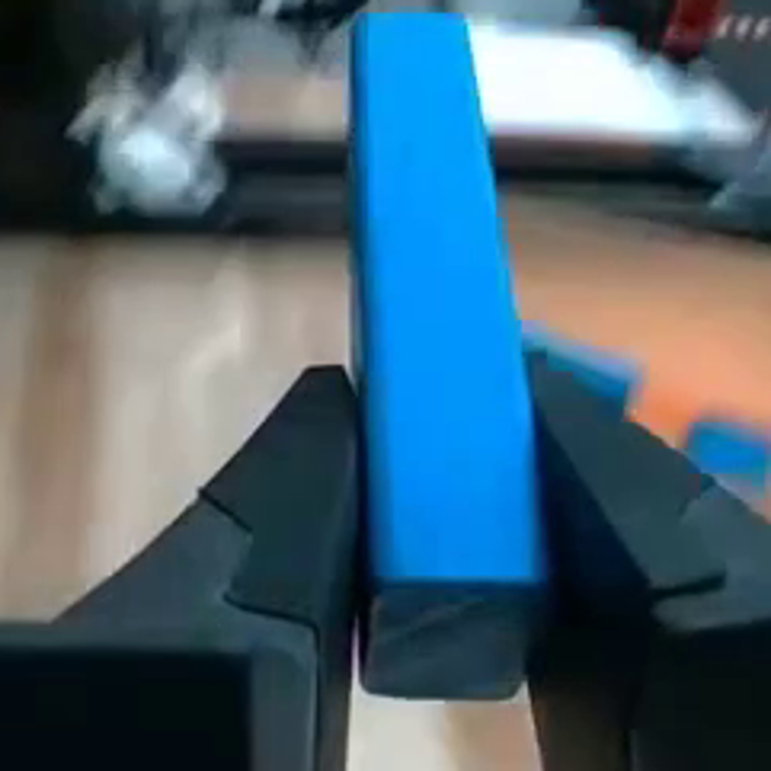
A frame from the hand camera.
grip width for the blue block at <459, 561> (mm) ... 15
camera range to the blue block at <459, 561> (mm) ... 80
